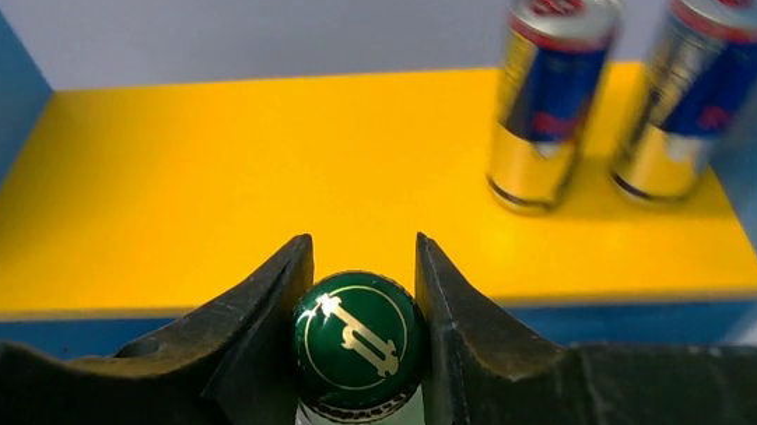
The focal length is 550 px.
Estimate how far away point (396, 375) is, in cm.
10.0
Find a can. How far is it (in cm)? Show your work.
Location: (729, 17)
Opposite edges: (651, 57), (737, 108)
Size in the image = sqrt((737 - 651)**2 + (108 - 57)**2) = 100 px
Real size ~ 5.0 cm
Distance from the camera = focal length * real size / size in the image = 550 * 5.0 / 100 = 27.5 cm
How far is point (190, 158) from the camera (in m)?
0.386
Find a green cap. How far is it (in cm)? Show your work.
Location: (360, 337)
Opposite edges: (359, 271), (359, 417)
Size in the image = 417 - 271 = 146 px
Real size ~ 2.6 cm
Distance from the camera = focal length * real size / size in the image = 550 * 2.6 / 146 = 9.8 cm
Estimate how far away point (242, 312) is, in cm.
9.0
